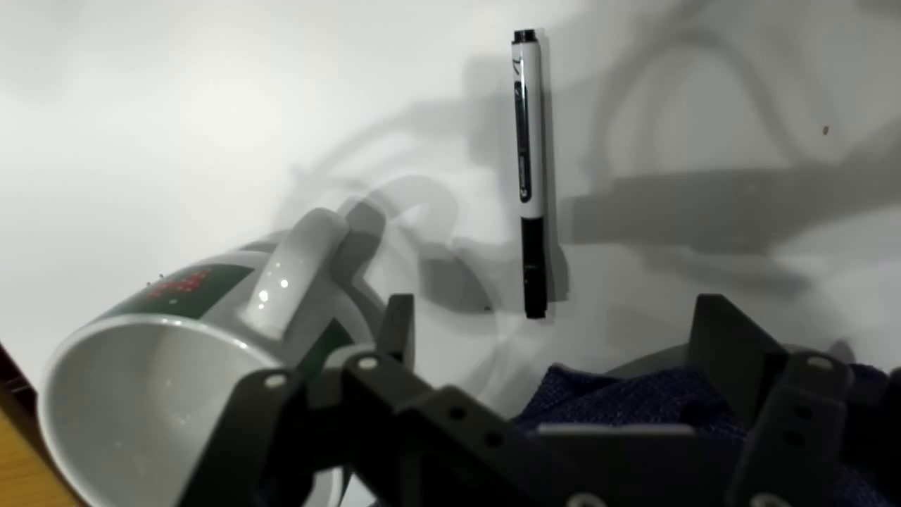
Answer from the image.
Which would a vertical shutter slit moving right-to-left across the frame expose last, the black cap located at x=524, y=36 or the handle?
The handle.
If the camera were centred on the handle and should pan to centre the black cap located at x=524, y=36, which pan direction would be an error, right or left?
Left.
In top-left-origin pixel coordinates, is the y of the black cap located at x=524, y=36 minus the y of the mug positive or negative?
Negative.
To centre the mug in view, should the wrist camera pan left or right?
Left.
